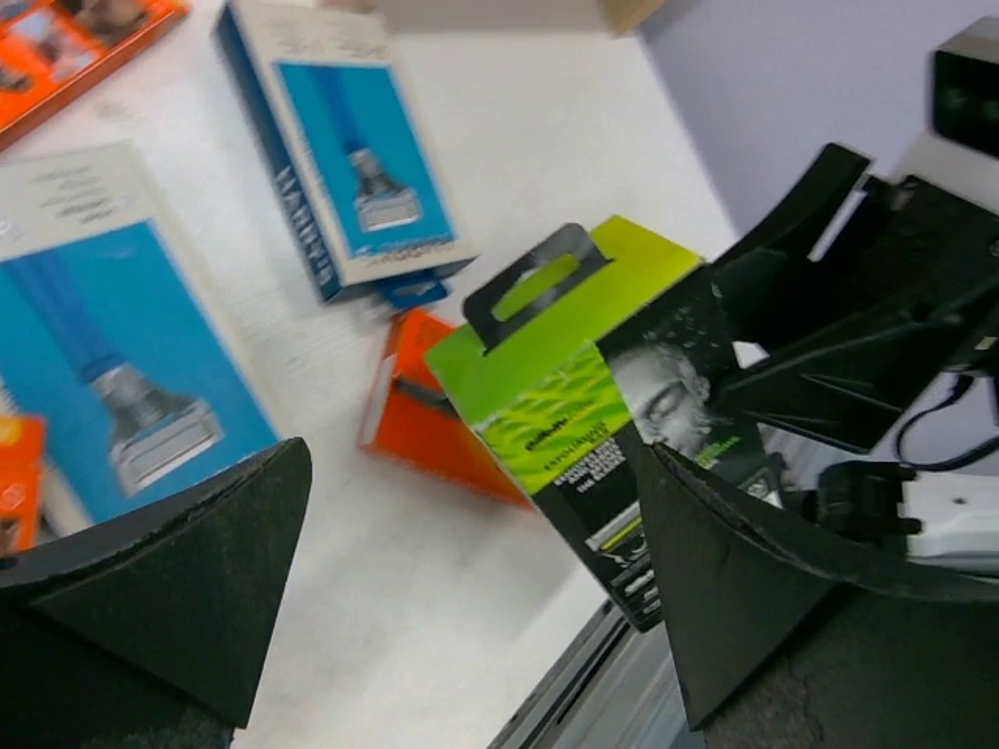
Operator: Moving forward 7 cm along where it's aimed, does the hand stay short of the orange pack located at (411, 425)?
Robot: yes
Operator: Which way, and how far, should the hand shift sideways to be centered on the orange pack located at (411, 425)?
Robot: Roughly 4.9 cm to the left.
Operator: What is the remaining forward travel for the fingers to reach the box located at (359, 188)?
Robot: Around 25.7 cm forward.
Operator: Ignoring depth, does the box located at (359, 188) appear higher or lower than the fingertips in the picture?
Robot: The box located at (359, 188) is higher in the picture.
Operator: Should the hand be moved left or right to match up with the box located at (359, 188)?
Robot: Pretty sure it's left.
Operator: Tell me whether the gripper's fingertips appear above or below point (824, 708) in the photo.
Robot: The gripper's fingertips appear above point (824, 708) in the photo.
